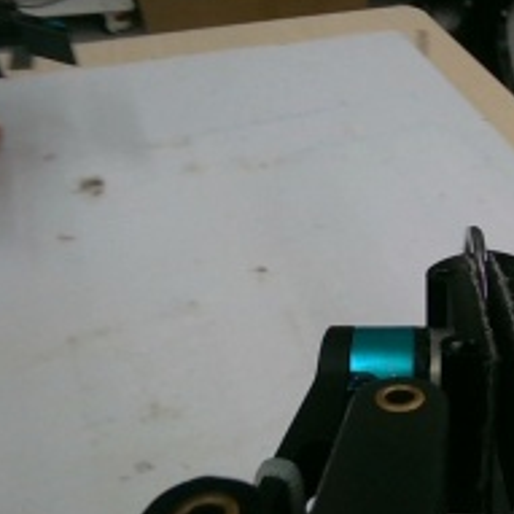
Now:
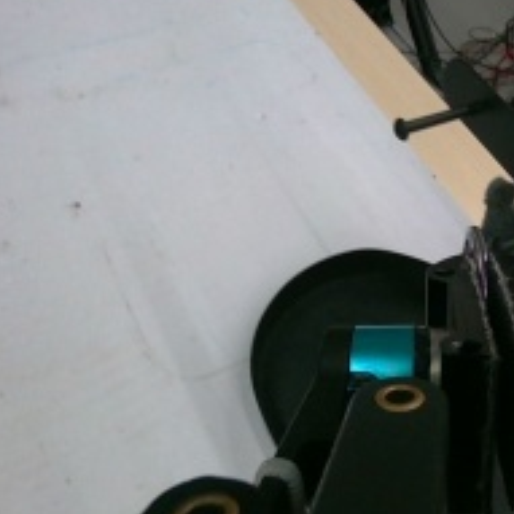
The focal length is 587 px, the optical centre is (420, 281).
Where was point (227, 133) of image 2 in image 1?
[407, 208]
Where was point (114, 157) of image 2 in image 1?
[297, 225]
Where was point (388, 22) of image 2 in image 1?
hidden
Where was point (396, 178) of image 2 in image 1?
out of view
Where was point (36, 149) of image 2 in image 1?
[222, 213]
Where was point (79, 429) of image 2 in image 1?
out of view
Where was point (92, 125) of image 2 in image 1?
[276, 193]
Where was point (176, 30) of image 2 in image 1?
[350, 111]
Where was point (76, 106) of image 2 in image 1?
[260, 175]
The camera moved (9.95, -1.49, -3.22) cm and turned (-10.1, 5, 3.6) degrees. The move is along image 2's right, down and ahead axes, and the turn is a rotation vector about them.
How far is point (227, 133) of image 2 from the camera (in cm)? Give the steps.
Same point in image 1: (407, 208)
Lens distortion: small
Corrected for the turn = (407, 208) rotated by (10.1, -5, -3.6) degrees = (346, 101)
Disparity in x = 346 - 227 = 119 px
Pixels from centre = 346 - 420 = -74 px
Depth = (focal length * move right - pixels from centre * move ahead) / disparity = (587 * 9.95 - (-74) * (-3.22)) / 119 = (5840.65 - 238.28) / 119 = 5602.37 / 119 = 47.1 cm
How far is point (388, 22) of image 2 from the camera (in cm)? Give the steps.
Same point in image 1: hidden, so can't triangulate
Estimated depth: about 163.3 cm
